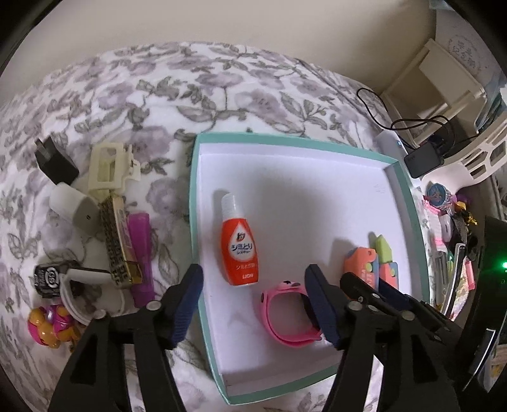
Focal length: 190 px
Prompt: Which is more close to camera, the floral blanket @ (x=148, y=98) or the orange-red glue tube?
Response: The orange-red glue tube

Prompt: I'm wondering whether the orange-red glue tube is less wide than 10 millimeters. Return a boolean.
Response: False

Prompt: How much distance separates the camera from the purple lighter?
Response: 129 millimeters

